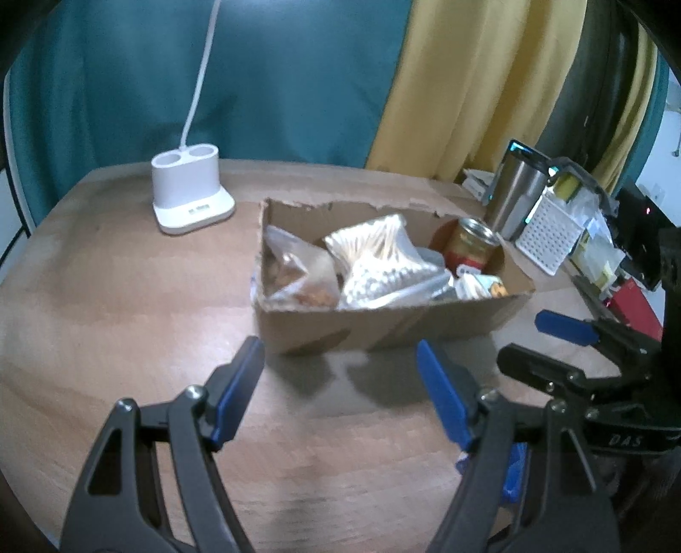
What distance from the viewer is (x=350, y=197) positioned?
395 mm

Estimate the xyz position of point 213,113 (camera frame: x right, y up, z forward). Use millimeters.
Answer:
(-216, 279, 349)

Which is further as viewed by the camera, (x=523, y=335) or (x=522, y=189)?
(x=522, y=189)

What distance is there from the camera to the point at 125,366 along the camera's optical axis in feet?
0.470

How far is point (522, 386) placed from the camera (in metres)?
0.200

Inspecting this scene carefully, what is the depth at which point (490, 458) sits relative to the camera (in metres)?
0.045

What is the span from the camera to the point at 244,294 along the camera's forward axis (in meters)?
0.224

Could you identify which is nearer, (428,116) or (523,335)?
(523,335)

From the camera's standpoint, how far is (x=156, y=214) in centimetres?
25.5

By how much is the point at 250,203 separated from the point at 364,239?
0.653ft

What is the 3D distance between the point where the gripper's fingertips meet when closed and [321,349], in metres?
0.063

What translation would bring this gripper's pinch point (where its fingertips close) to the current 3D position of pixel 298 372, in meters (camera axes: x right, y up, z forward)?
(-0.030, -0.038, 0.052)

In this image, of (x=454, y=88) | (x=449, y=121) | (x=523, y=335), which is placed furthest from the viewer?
(x=449, y=121)

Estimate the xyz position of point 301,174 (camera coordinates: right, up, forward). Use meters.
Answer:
(-0.064, 0.174, 0.425)

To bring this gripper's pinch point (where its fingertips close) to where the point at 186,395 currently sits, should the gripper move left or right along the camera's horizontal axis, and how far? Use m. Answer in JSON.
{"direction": "left", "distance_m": 0.049}

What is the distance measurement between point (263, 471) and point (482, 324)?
0.221 meters

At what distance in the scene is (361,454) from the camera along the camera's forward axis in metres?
0.146

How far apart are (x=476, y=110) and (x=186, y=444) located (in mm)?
653

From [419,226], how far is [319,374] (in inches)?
7.23

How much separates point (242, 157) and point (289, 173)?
0.354 feet

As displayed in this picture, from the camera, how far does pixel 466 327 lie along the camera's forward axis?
8.35 inches

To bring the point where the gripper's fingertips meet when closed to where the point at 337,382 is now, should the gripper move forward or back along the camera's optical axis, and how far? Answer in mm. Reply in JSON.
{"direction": "forward", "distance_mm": 53}

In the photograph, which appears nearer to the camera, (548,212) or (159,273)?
(159,273)

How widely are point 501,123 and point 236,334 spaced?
68.5cm

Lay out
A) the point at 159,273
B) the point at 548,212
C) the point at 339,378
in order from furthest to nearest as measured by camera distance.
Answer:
the point at 548,212, the point at 159,273, the point at 339,378

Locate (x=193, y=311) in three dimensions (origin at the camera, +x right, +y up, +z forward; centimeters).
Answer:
(-12.5, -3.2, 19.7)

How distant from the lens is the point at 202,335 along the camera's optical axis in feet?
0.606
